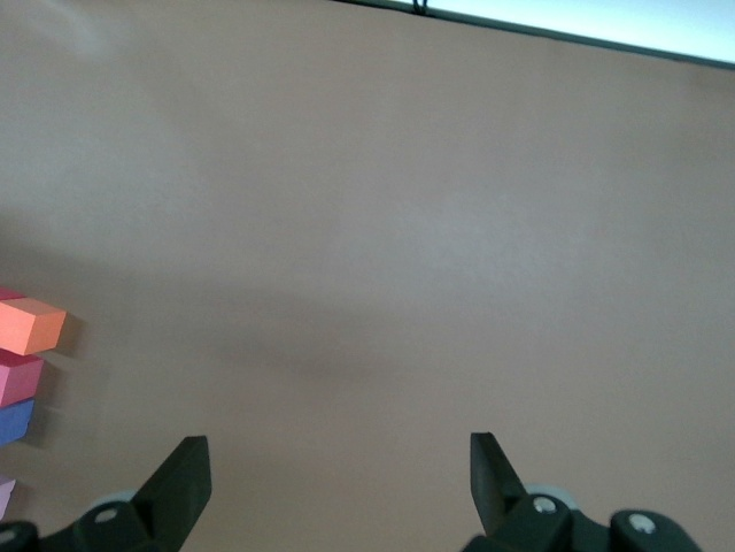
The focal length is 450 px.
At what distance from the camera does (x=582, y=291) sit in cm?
60.9

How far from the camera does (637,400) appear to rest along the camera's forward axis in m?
0.607

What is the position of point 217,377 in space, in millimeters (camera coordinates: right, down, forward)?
(-223, 146, 649)

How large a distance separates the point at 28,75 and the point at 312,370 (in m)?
0.611

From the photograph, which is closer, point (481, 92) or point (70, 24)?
point (481, 92)

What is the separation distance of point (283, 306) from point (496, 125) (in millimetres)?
392

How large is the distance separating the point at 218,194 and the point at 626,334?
1.986 feet

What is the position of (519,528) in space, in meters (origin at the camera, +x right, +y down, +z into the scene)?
(0.033, 0.054, 0.096)

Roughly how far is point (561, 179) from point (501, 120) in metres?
0.116

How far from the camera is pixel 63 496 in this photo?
0.671 m

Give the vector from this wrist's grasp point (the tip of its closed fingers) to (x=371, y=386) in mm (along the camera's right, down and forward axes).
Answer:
(13, 95, 470)

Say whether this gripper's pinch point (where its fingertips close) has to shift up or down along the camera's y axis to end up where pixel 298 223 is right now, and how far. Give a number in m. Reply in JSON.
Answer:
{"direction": "up", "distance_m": 0.137}

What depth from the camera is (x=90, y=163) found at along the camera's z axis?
655 millimetres

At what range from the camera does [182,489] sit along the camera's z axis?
127mm

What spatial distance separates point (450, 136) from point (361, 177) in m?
0.137

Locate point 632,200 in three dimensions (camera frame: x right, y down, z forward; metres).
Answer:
(0.357, -0.105, 0.601)

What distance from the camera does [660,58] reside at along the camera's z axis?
59.5 centimetres

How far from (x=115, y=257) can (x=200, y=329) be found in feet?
0.552

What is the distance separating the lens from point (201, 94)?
25.20 inches

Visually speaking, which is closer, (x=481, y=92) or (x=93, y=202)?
(x=481, y=92)

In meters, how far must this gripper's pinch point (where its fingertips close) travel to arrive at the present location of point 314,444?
0.516

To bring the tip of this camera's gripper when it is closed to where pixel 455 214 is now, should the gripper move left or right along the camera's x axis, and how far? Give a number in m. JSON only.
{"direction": "right", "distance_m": 0.129}

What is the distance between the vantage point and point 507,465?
125 mm

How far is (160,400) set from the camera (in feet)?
2.154
